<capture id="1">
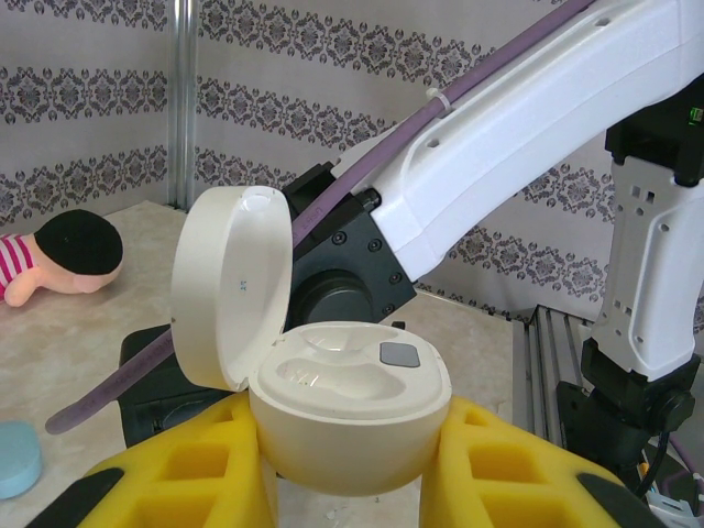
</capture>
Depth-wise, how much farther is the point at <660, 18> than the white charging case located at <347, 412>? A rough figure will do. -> 12 centimetres
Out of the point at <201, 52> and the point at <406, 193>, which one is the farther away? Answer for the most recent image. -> the point at <201, 52>
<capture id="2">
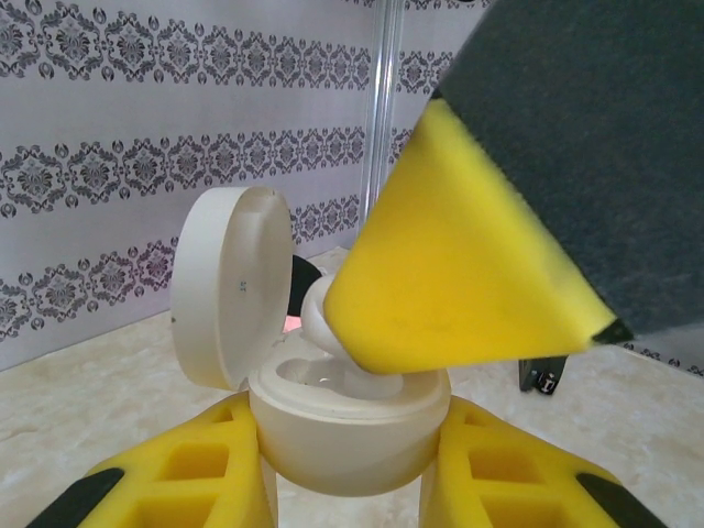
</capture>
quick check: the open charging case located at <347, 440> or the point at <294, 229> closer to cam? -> the open charging case located at <347, 440>
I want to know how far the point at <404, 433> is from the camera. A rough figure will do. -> 7 centimetres
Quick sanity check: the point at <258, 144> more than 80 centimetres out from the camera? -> no
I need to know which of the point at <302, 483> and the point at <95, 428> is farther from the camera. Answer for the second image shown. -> the point at <95, 428>
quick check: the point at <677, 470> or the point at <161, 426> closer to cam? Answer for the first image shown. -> the point at <161, 426>
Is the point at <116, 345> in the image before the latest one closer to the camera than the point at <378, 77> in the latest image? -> yes
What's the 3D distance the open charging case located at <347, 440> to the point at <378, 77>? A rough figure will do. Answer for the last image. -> 83 centimetres
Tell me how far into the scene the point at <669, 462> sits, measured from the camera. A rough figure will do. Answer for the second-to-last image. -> 46 centimetres
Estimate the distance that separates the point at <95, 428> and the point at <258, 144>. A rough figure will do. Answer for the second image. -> 44 centimetres
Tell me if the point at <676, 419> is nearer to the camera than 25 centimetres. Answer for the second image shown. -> no
